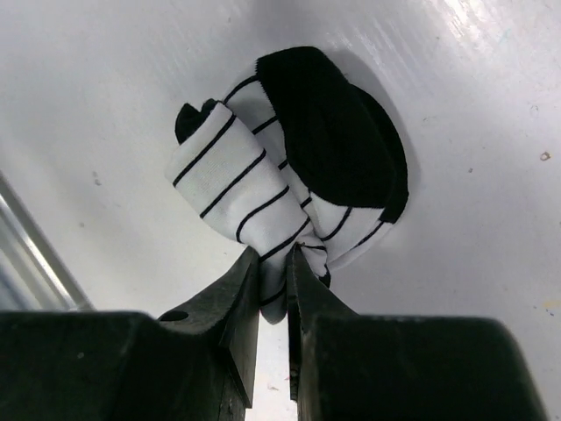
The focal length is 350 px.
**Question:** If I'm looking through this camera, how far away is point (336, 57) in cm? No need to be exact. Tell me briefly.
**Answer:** Somewhere near 13 cm.

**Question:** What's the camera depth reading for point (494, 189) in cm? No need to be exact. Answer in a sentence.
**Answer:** It's 12 cm away.

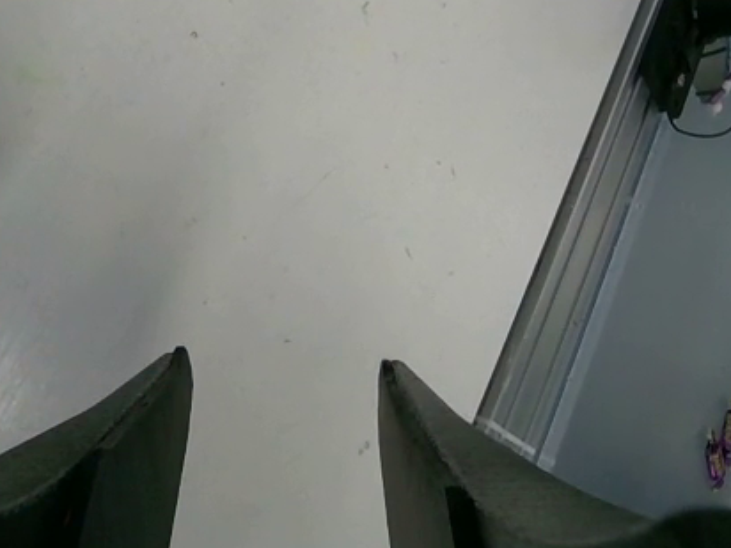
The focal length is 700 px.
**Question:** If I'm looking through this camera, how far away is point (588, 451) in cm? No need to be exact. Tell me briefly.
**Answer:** Somewhere near 55 cm.

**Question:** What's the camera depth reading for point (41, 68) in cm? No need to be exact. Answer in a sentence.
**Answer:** It's 24 cm away.

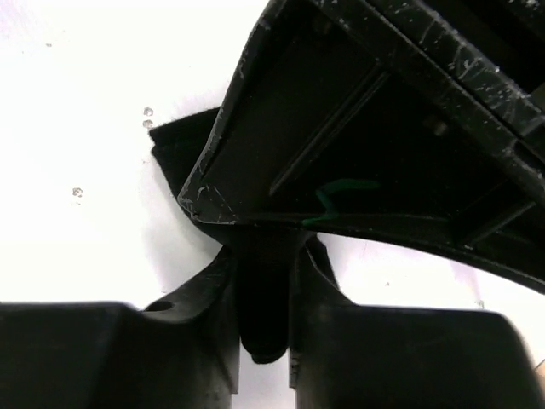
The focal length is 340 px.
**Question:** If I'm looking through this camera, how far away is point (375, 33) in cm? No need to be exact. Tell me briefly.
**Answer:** Somewhere near 5 cm.

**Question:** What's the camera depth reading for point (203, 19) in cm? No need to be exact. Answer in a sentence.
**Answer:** It's 14 cm away.

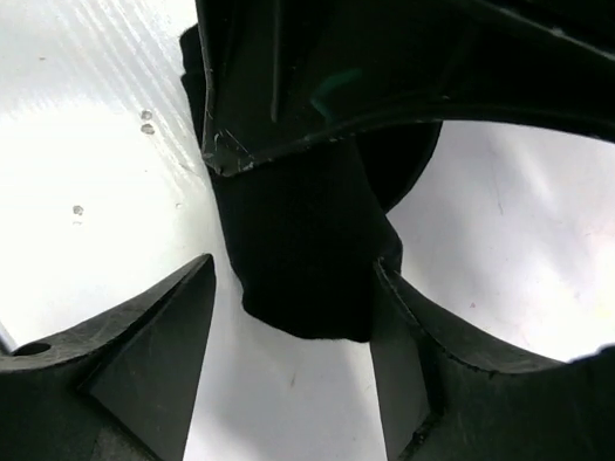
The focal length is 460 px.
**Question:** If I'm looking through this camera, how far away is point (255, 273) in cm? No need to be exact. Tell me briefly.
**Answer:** Somewhere near 16 cm.

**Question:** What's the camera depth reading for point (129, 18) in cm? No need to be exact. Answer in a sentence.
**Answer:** It's 16 cm away.

